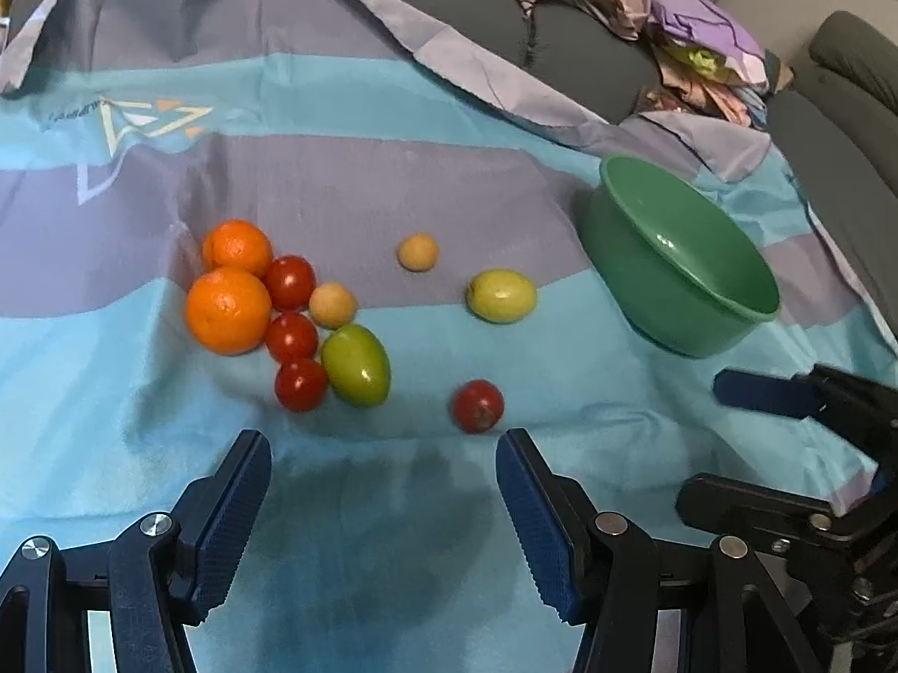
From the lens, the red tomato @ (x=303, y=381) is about 208 mm away.
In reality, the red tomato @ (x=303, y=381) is 25 mm wide.
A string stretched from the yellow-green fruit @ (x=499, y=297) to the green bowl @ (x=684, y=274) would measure 128 mm.
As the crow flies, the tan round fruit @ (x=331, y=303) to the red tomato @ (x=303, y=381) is 54 mm.
